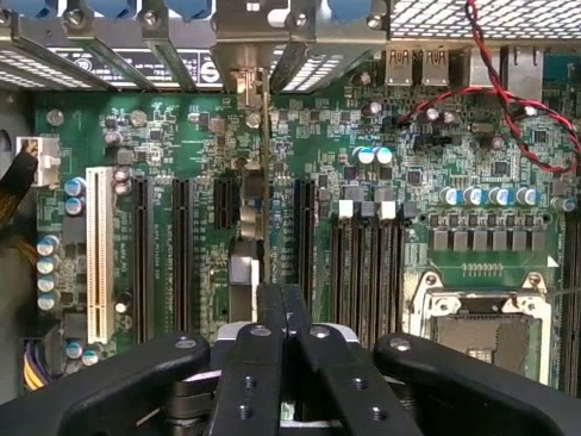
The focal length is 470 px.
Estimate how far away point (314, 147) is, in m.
0.240
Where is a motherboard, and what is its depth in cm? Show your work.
Pixel: (419, 228)
Opposite edges: (38, 219), (567, 219)
Size in pixels = 567 - 38 = 529 px
Actual size ≈ 27.5 cm
Distance = focal length · actual size / size in pixels = 470 · 27.5 / 529 = 24.4 cm
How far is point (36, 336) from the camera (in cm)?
22.0
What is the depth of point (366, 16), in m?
0.121
